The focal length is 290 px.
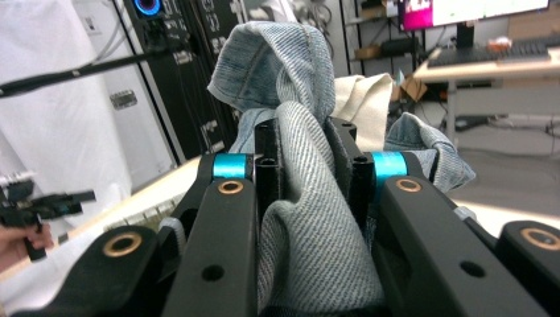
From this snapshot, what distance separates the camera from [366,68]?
3307 millimetres

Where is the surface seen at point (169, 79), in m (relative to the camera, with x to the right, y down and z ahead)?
(-0.817, -0.581, 2.127)

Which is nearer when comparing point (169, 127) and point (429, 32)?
point (169, 127)

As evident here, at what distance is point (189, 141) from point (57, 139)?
88.4cm

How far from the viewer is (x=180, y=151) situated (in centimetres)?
229.9

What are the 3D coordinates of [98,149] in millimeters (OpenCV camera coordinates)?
(-1157, -52, 1822)

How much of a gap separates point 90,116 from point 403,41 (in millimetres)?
2688

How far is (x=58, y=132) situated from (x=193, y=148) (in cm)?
92.4

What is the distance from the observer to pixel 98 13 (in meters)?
1.813

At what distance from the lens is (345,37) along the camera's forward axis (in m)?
3.044

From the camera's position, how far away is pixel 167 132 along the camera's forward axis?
88.57 inches

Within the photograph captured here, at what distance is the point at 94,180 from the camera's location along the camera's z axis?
180.2 cm

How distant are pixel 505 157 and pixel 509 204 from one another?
473 mm

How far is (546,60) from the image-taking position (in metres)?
1.097

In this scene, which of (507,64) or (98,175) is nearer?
(507,64)

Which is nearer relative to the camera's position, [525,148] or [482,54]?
[482,54]

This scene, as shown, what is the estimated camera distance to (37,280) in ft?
1.891
